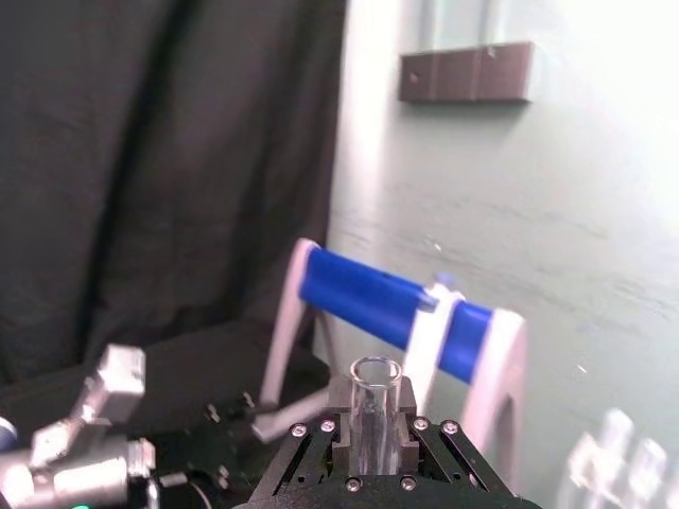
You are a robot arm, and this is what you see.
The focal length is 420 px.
Operator: Need depth of the point at <658, 437> from the camera.
A) 309 millimetres B) 666 millimetres C) 144 millimetres
Robot: B)
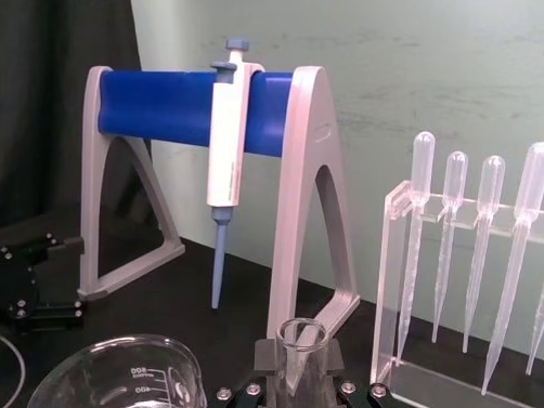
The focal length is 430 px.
Operator: Need depth of the point at <443, 276> from the camera.
A) 587 millimetres B) 329 millimetres C) 103 millimetres D) 184 millimetres
Robot: B)
